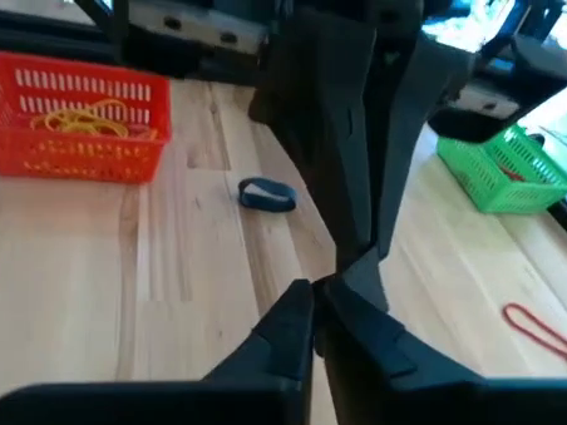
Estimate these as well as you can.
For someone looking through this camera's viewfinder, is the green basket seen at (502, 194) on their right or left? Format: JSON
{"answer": "right"}
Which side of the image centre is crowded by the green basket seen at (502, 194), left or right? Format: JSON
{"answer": "right"}
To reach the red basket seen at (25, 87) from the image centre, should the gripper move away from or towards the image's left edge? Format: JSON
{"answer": "towards"}
